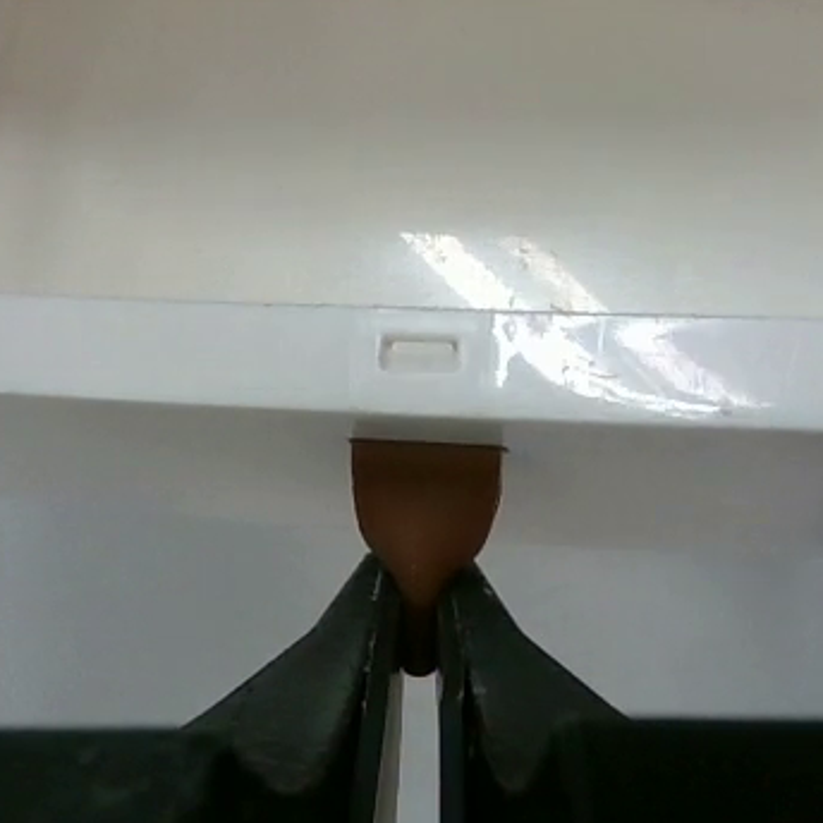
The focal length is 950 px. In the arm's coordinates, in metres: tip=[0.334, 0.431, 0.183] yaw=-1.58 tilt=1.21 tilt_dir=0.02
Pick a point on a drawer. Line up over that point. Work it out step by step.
Drawer: at (89, 350)
Where the gripper would land: (417, 575)
Error right in the image ≈ -0.034 m
Error up in the image ≈ 0.018 m
Image right, in the arm's axes = (cos(yaw), sin(yaw)) = (cos(-1.58), sin(-1.58)) = (-0.009, -1.000)
Image up, in the arm's axes = (-sin(yaw), cos(yaw)) = (1.000, -0.009)
Move = error right × image right + error up × image up = -0.034 × (-0.009, -1.000) + 0.018 × (1.000, -0.009) = (0.018, 0.034) m
New position = tip + move = (0.334, 0.431) + (0.018, 0.034) = (0.352, 0.465) m
Length of the move = √(0.018² + 0.034²) = 0.038 m
Lined up before moving (within 0.02 m)? 0.038 ≥ 0.02, so no
